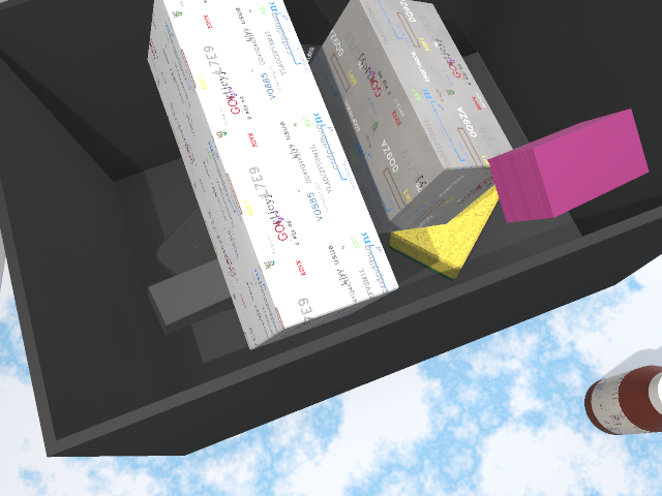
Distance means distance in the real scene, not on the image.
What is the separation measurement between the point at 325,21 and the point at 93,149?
21.8 centimetres

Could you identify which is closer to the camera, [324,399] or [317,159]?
[317,159]

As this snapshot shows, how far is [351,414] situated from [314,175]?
240 mm

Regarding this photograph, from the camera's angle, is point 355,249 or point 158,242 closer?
point 355,249

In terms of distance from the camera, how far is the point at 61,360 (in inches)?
11.88

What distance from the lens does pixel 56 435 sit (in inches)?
10.54

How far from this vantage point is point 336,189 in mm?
311

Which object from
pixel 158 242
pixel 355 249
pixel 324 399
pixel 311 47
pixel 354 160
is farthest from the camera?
pixel 158 242

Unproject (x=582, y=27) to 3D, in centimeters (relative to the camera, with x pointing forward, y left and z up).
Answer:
(40.6, -17.2, 15.1)

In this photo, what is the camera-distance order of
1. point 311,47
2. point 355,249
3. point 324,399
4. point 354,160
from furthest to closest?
point 324,399 > point 311,47 > point 354,160 > point 355,249

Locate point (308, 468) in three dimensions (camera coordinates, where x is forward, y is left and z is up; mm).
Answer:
(463, 17, -172)

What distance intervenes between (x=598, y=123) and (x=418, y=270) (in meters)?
0.216

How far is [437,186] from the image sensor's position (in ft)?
1.095

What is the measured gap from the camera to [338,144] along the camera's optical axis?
0.320 metres

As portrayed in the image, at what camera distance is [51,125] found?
428mm

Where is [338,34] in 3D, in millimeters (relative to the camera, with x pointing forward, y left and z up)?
(373, -5, 134)

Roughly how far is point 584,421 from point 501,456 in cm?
7.2

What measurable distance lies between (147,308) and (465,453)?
0.285m

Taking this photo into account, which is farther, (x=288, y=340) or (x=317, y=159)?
(x=288, y=340)

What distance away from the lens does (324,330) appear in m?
0.496

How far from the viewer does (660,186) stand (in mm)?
388

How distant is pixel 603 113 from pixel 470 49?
0.615 feet

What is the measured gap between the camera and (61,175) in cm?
41.0
